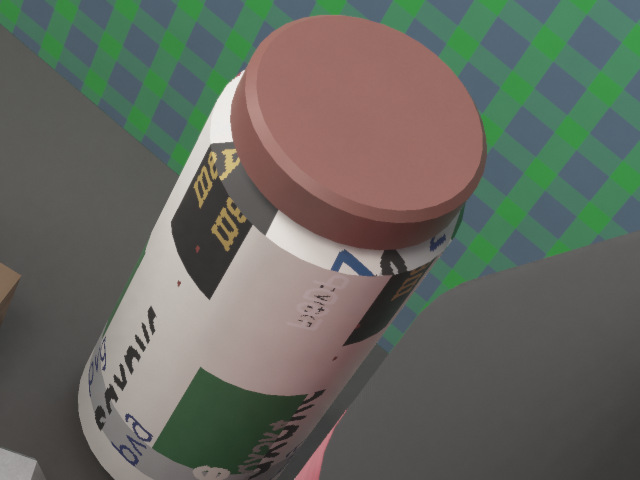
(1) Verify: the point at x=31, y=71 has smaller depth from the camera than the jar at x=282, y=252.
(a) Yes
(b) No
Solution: (b) No
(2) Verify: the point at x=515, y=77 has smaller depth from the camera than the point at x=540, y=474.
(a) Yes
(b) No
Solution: (b) No
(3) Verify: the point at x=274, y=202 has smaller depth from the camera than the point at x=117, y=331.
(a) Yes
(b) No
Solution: (a) Yes
